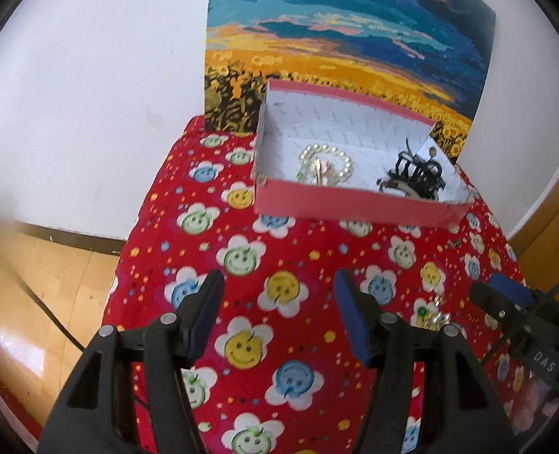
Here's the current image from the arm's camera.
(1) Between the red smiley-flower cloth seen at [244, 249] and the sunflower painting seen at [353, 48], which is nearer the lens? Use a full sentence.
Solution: In the comparison between the sunflower painting seen at [353, 48] and the red smiley-flower cloth seen at [244, 249], the closer to the camera is the red smiley-flower cloth.
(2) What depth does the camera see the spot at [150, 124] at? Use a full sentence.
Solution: From the lens, the spot at [150, 124] is about 13.4 inches away.
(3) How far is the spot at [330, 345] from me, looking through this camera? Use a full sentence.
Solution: The depth of the spot at [330, 345] is 5.8 inches.
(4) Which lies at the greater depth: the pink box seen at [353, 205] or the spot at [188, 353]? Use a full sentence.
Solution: For the pink box seen at [353, 205] versus the spot at [188, 353], the deeper object is the pink box seen at [353, 205].
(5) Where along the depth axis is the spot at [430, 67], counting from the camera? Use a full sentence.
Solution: Looking through the camera, the spot at [430, 67] is about 8.8 inches away.
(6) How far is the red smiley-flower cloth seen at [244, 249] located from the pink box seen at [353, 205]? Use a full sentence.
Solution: Measured in 3D, the distance from the red smiley-flower cloth seen at [244, 249] to the pink box seen at [353, 205] is 4.2 inches.
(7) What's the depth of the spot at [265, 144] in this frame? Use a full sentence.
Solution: The depth of the spot at [265, 144] is 11.6 inches.
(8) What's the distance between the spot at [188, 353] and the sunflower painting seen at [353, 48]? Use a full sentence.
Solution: Going straight from the spot at [188, 353] to the sunflower painting seen at [353, 48] covers 14.0 inches.
